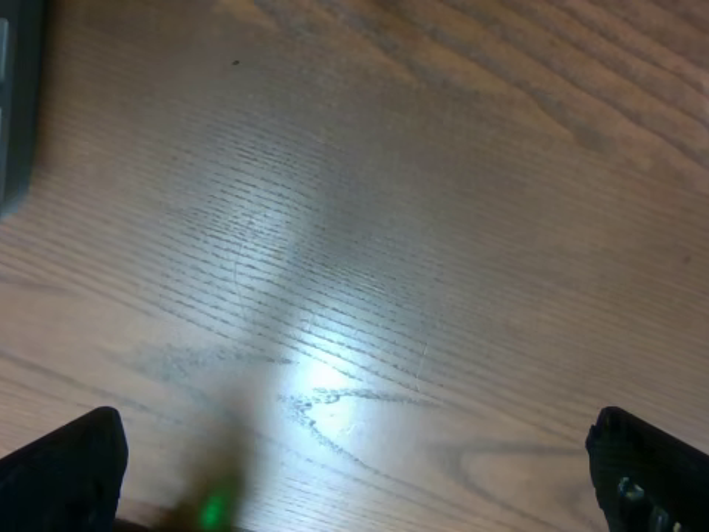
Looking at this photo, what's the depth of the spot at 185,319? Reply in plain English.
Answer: Along the camera's viewing axis, the spot at 185,319 is 29.9 cm out.
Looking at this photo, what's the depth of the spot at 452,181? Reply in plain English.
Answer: Along the camera's viewing axis, the spot at 452,181 is 26.2 cm out.
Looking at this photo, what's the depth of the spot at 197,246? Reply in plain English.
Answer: Along the camera's viewing axis, the spot at 197,246 is 28.0 cm out.
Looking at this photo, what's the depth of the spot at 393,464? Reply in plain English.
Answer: Along the camera's viewing axis, the spot at 393,464 is 33.9 cm out.
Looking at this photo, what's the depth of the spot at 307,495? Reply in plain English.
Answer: Along the camera's viewing axis, the spot at 307,495 is 35.3 cm out.
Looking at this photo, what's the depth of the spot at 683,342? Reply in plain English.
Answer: Along the camera's viewing axis, the spot at 683,342 is 29.6 cm out.
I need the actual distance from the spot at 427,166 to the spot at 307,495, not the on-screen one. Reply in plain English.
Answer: The 3D distance between the spot at 427,166 and the spot at 307,495 comes to 25.4 cm.
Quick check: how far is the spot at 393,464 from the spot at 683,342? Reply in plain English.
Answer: Measured point to point, the spot at 393,464 and the spot at 683,342 are 20.4 cm apart.
